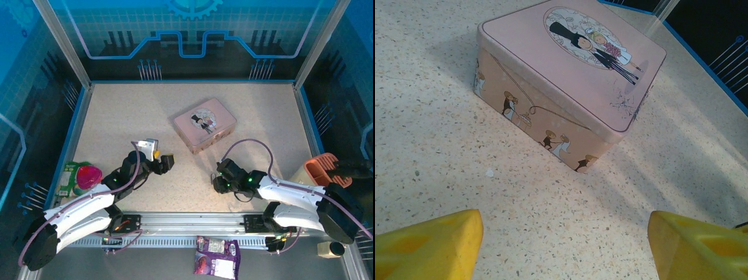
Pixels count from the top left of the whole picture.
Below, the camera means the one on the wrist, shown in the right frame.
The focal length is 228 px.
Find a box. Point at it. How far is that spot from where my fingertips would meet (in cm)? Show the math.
Where the fingertips would meet: pixel (564, 223), depth ≈ 9.3 cm
Box: pixel (568, 70), depth ≈ 23.1 cm
Ahead = object depth - fingertip depth = 23.1 - 9.3 = 13.8 cm
Right of the fingertips ≈ 0.6 cm
Down from the fingertips ≈ -10.5 cm
Straight-line distance = √(ahead² + right² + down²) = √(13.8² + 0.6² + (-10.5)²) = 17.4 cm
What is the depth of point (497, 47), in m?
0.213
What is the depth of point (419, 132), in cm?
22.4
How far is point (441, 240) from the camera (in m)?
0.066
